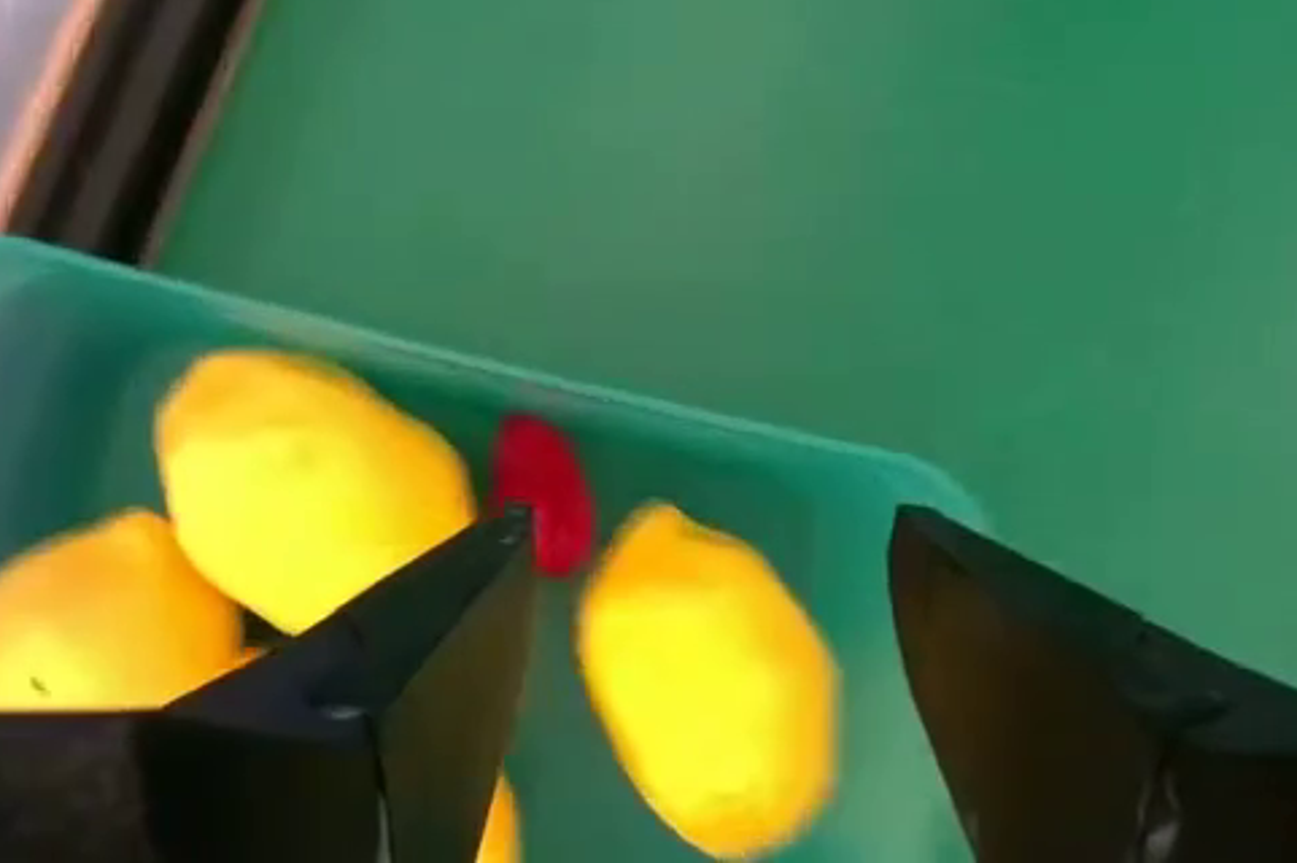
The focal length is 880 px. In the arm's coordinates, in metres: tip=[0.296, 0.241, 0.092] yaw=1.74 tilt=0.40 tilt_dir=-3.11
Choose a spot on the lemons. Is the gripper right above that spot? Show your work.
Lemons: at (297, 470)
Going straight down, the gripper lands at: (662, 489)
Gap right in the picture ≈ -0.068 m
Gap up in the picture ≈ 0.008 m
Picture right, in the arm's axes = (cos(yaw), sin(yaw)) = (cos(1.74), sin(1.74)) = (-0.168, 0.986)
Picture up, in the arm's axes = (-sin(yaw), cos(yaw)) = (-0.986, -0.168)
Move = gap right * picture right + gap up * picture up = -0.068 * (-0.168, 0.986) + 0.008 * (-0.986, -0.168) = (0.004, -0.068) m
Goal = tip + move = (0.296, 0.241) + (0.004, -0.068) = (0.300, 0.173) m
Distance to move = sqrt(0.004^2 + (-0.068)^2) = 0.068 m
Lined up (within 0.02 m)? 0.068 >= 0.02, so no
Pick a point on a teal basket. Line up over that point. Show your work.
Teal basket: at (44, 298)
Going straight down, the gripper lands at: (662, 489)
Gap right in the picture ≈ -0.117 m
Gap up in the picture ≈ 0.038 m
Picture right, in the arm's axes = (cos(yaw), sin(yaw)) = (cos(1.74), sin(1.74)) = (-0.168, 0.986)
Picture up, in the arm's axes = (-sin(yaw), cos(yaw)) = (-0.986, -0.168)
Move = gap right * picture right + gap up * picture up = -0.117 * (-0.168, 0.986) + 0.038 * (-0.986, -0.168) = (-0.018, -0.122) m
Goal = tip + move = (0.296, 0.241) + (-0.018, -0.122) = (0.278, 0.119) m
Distance to move = sqrt((-0.018)^2 + (-0.122)^2) = 0.123 m
Lined up before moving (within 0.02 m)? 0.123 >= 0.02, so no
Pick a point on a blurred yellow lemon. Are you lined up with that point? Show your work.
Blurred yellow lemon: at (702, 678)
Going straight down, the gripper lands at: (662, 489)
Gap right in the picture ≈ 0.004 m
Gap up in the picture ≈ -0.032 m
Picture right, in the arm's axes = (cos(yaw), sin(yaw)) = (cos(1.74), sin(1.74)) = (-0.168, 0.986)
Picture up, in the arm's axes = (-sin(yaw), cos(yaw)) = (-0.986, -0.168)
Move = gap right * picture right + gap up * picture up = 0.004 * (-0.168, 0.986) + (-0.032) * (-0.986, -0.168) = (0.031, 0.009) m
Goal = tip + move = (0.296, 0.241) + (0.031, 0.009) = (0.327, 0.250) m
Distance to move = sqrt(0.031^2 + 0.009^2) = 0.032 m
Lined up (within 0.02 m)? 0.032 >= 0.02, so no
